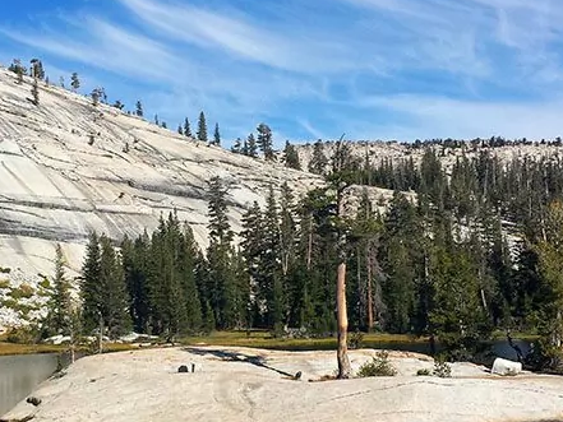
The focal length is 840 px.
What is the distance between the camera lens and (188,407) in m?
40.6

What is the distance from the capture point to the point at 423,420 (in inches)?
1494

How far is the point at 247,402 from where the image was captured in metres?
41.2

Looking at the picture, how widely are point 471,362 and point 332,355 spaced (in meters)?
11.2

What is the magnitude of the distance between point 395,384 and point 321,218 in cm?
1891

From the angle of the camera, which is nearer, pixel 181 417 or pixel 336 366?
pixel 181 417

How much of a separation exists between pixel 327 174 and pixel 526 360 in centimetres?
2047

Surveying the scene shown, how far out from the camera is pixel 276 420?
38.6 meters

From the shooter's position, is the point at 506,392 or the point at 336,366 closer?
the point at 506,392

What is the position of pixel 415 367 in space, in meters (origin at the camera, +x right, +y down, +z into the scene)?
(8.00, 9.42, 50.40)

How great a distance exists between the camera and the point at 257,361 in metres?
53.7

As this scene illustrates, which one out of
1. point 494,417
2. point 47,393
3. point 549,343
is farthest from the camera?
point 549,343

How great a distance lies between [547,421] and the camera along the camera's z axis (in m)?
39.8

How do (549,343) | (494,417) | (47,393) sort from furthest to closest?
(549,343)
(47,393)
(494,417)

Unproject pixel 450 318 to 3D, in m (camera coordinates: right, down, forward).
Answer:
(12.65, 8.10, 63.58)

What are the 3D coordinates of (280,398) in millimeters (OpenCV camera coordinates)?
(-76, 9268, 41098)

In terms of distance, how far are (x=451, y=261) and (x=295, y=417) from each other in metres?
31.2

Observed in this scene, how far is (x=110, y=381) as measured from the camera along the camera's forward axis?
45619mm

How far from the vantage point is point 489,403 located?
40.4 meters

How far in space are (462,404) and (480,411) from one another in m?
0.85

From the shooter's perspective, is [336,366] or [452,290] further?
[452,290]

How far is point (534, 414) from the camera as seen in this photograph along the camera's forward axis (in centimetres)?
4012

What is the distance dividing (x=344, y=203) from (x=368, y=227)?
9.21 feet
